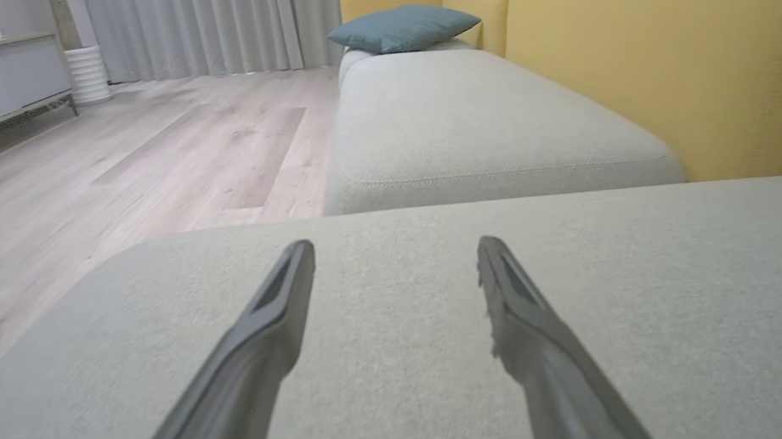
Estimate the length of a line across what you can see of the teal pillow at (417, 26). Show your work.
Real size ≈ 64.1 cm
Edge pixels: (328, 37), (479, 20)
Size in pixels = sqrt((479 - 328)^2 + (37 - 20)^2) = 152 px
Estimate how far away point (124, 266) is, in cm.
39.6
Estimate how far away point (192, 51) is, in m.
3.442
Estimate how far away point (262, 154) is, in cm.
170.8
